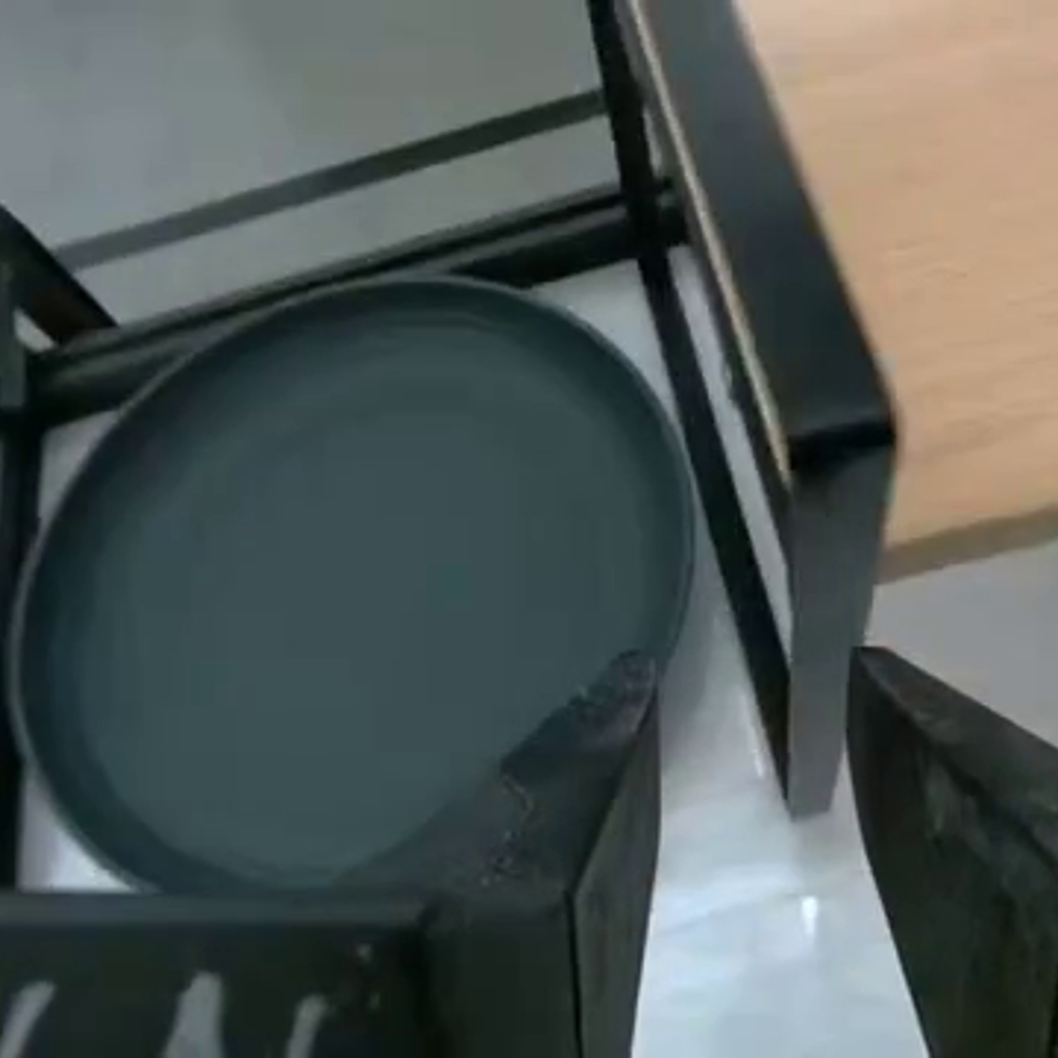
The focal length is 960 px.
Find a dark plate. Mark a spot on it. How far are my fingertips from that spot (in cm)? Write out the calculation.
Where the fingertips would meet: pixel (757, 705), depth ≈ 11.0 cm
Dark plate: pixel (362, 545), depth ≈ 29.5 cm
Ahead = object depth − fingertip depth = 29.5 − 11.0 = 18.5 cm
Right of the fingertips ≈ -10.5 cm
Down from the fingertips ≈ -1.7 cm
Straight-line distance = √(ahead² + right² + down²) = √(18.5² + (-10.5)² + (-1.7)²) = 21.3 cm
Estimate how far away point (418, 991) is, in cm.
3.5
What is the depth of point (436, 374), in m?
0.326
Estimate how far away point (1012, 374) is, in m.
0.137
